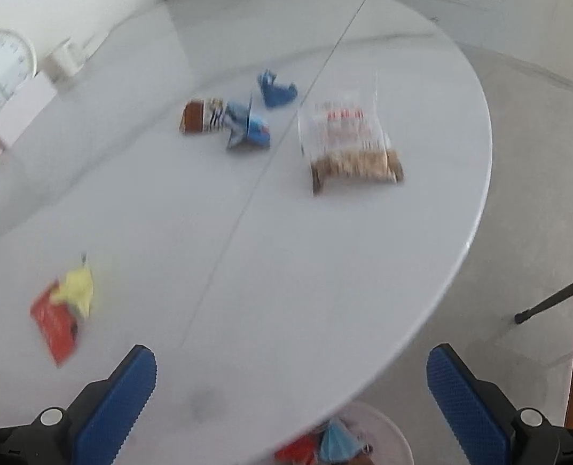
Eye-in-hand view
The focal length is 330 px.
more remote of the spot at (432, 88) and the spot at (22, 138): The spot at (22, 138).
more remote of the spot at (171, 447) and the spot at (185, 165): The spot at (185, 165).
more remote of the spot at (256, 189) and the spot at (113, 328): The spot at (256, 189).
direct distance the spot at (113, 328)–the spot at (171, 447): 13 cm.
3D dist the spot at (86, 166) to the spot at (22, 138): 36 cm.
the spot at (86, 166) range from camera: 43 cm.
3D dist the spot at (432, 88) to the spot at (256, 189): 29 cm.
